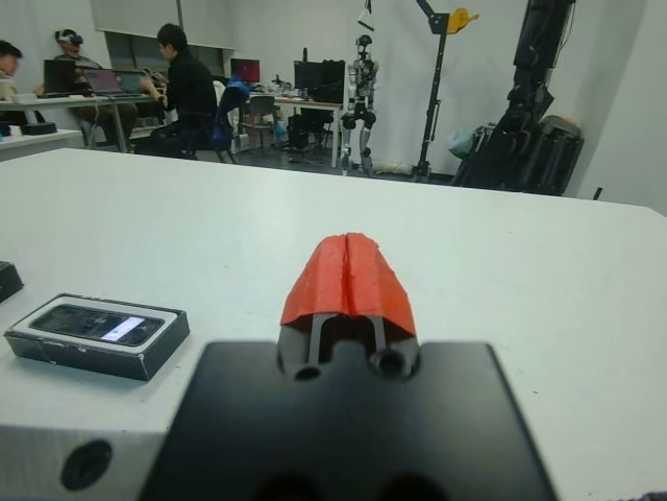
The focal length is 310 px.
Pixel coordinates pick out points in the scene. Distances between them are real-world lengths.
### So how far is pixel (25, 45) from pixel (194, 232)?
approx. 3864 millimetres

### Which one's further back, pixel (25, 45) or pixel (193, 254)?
pixel (25, 45)

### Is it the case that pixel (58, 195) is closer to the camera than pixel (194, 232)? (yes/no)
no

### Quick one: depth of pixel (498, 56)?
approx. 2779 millimetres

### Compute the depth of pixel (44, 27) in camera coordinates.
approx. 2644 millimetres

